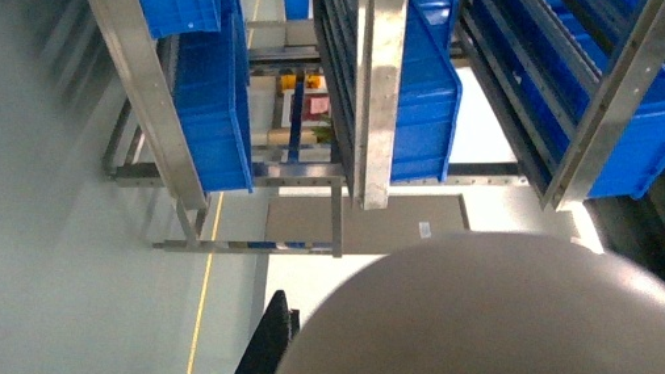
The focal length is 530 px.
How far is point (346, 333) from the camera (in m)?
0.088
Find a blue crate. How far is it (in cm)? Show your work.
Location: (430, 85)
Endpoints: (399, 90), (461, 96)
Size in pixels = sqrt((461 - 399)^2 + (96 - 90)^2) = 62 px
True size: about 14.4 cm
Distance from the camera = focal length * true size / size in pixels = 530 * 14.4 / 62 = 123.1 cm
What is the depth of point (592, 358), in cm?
7.5
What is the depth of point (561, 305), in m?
0.081
